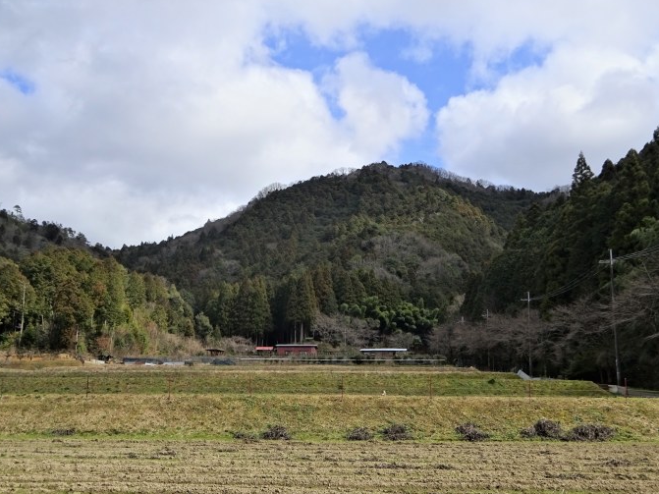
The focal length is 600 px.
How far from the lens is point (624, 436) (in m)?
20.2

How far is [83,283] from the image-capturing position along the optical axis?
7040cm

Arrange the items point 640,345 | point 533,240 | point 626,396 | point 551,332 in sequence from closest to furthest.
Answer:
point 626,396, point 640,345, point 551,332, point 533,240

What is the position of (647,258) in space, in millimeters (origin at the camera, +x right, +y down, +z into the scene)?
(19682, 730, 37329)

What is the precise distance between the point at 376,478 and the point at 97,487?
580cm

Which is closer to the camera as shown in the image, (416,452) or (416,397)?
(416,452)

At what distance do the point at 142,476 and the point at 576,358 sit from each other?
37673 mm

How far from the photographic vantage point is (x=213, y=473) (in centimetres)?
1360

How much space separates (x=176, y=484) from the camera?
12.6 metres

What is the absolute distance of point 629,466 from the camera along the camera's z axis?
1454 cm

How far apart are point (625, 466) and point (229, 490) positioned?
944 cm

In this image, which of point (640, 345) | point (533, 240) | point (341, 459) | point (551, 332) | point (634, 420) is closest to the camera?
point (341, 459)

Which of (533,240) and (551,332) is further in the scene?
(533,240)

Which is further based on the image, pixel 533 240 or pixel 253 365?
pixel 533 240

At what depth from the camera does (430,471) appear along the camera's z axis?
45.6 ft

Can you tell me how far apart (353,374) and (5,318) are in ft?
163

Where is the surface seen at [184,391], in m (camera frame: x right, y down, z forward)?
(-6.65, 6.61, 27.69)

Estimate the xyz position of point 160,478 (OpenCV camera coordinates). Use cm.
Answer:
(-365, 501, 1308)

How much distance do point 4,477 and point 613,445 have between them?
54.5ft

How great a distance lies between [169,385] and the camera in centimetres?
2633

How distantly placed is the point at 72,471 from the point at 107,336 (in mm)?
63728

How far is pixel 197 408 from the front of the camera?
75.1 ft

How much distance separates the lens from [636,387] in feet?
122
